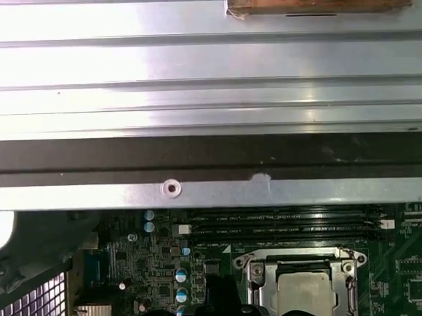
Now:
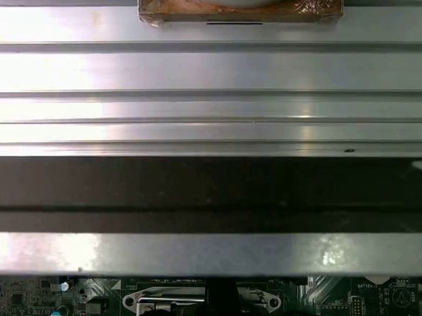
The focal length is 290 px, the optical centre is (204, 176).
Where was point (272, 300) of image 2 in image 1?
[359, 257]
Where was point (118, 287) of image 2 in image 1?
[229, 251]
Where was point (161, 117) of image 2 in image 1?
[247, 102]
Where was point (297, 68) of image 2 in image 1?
[367, 55]
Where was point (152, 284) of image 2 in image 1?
[257, 247]
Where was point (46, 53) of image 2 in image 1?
[140, 46]
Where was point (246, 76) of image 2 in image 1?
[322, 64]
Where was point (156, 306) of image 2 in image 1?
[265, 265]
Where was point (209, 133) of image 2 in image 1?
[290, 116]
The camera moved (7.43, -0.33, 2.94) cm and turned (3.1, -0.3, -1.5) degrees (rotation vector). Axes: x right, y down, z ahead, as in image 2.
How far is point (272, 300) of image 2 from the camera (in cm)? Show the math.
Match in image 1: (359, 257)
Lens distortion: small
Corrected for the turn = (359, 257) rotated by (-3.1, 0.3, 1.5) degrees = (361, 279)
Shift in x = 361 - 272 = 89 px
Pixels from centre = 361 - 204 = 157 px
Depth = (focal length · move right - pixels from centre · move ahead) / shift = (290 · 7.43 - 157 · 2.94) / 89 = (2154.7 - 461.58) / 89 = 1693.12 / 89 = 19.0 cm
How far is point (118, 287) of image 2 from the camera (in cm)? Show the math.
Match in image 1: (229, 251)
Lens distortion: small
Corrected for the turn = (229, 251) rotated by (-3.1, 0.3, 1.5) degrees = (229, 269)
Shift in x = 229 - 118 = 111 px
Pixels from centre = 229 - 204 = 25 px
Depth = (focal length · move right - pixels from centre · move ahead) / shift = (290 · 7.43 - 25 · 2.94) / 111 = (2154.7 - 73.5) / 111 = 2081.2 / 111 = 18.7 cm
